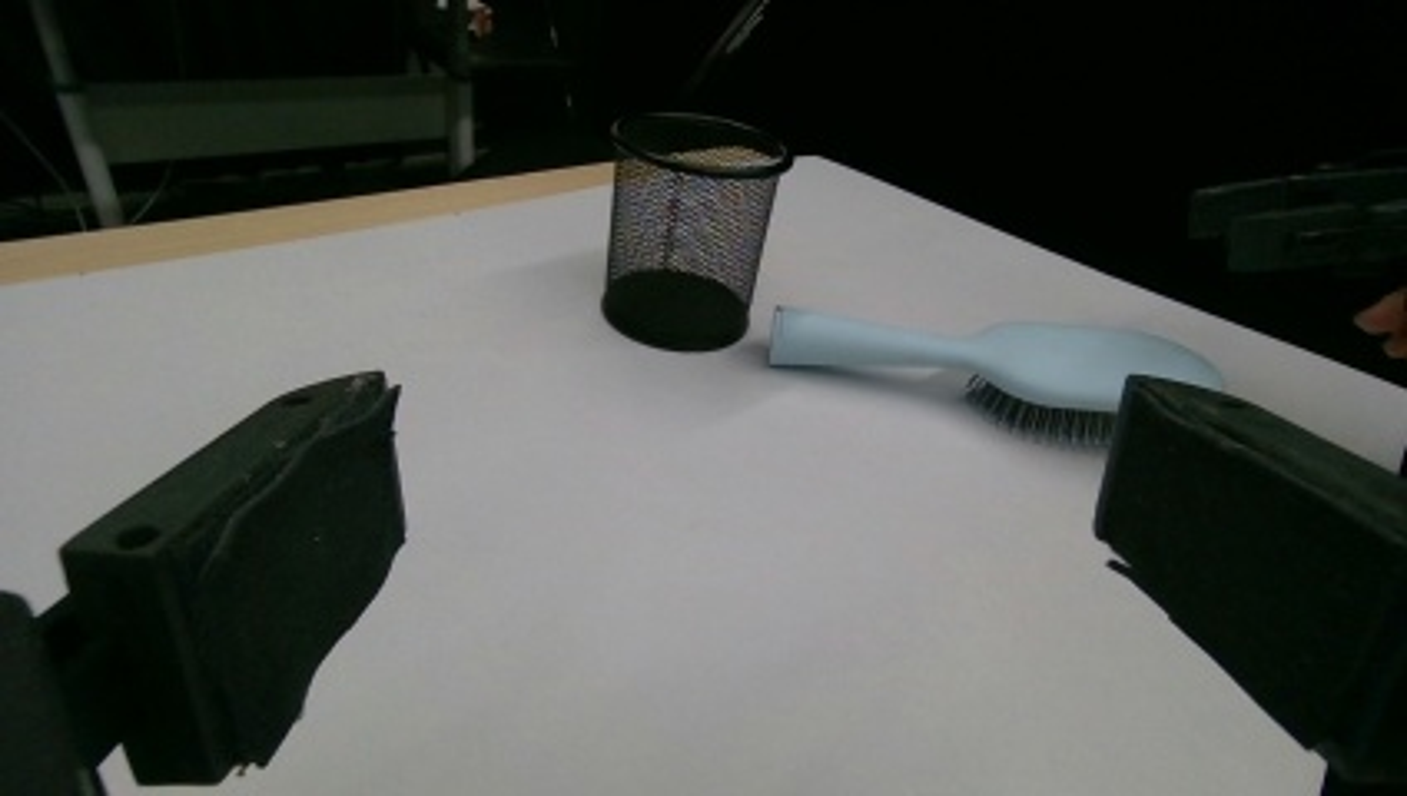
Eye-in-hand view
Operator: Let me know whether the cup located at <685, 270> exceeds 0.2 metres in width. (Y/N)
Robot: N
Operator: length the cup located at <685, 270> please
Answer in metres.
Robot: Somewhere around 0.124 metres.
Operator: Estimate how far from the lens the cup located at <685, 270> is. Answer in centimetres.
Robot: I'd say 35.2 centimetres.
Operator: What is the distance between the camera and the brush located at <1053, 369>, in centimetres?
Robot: 34.2 centimetres or so.
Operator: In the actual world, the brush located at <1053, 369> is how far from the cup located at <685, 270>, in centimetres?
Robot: 18.3 centimetres or so.
